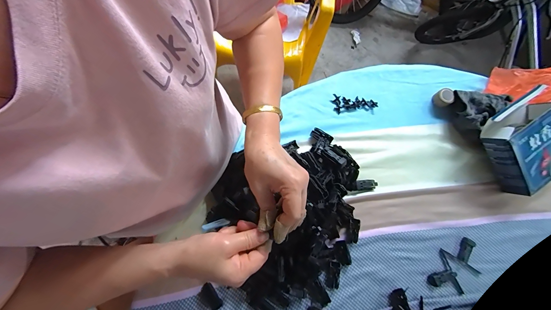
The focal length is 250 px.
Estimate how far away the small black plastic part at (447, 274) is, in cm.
46.7
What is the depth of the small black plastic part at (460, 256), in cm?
48.1
